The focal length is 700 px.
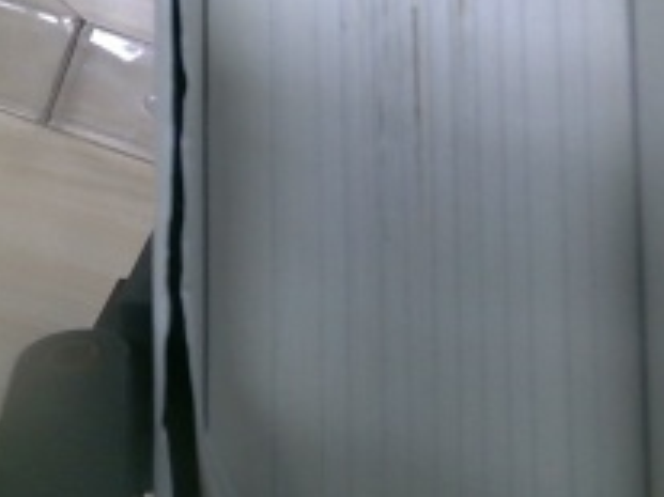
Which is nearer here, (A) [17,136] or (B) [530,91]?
(B) [530,91]

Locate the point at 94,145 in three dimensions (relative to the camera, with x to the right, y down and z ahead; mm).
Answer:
(-99, -43, 283)

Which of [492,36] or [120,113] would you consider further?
[120,113]

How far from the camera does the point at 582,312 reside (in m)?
0.065

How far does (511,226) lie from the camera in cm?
6.4

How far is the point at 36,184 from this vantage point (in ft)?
0.934

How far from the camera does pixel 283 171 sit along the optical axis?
64 millimetres

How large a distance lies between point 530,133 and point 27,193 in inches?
10.44

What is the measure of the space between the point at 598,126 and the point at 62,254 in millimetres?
262

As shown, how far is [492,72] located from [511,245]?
0.016 m

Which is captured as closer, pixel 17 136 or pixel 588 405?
pixel 588 405

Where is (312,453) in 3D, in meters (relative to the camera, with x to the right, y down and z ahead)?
(-0.002, 0.019, 0.066)

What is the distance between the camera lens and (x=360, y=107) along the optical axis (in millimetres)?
64

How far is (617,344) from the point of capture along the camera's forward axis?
0.213ft

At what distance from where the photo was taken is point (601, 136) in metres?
0.064

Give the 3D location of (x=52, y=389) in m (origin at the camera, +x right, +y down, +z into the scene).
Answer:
(-0.028, 0.014, 0.069)

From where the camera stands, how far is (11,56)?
28.0cm

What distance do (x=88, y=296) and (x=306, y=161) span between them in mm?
246

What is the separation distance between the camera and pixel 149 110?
0.923 feet

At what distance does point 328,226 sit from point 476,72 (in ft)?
0.064
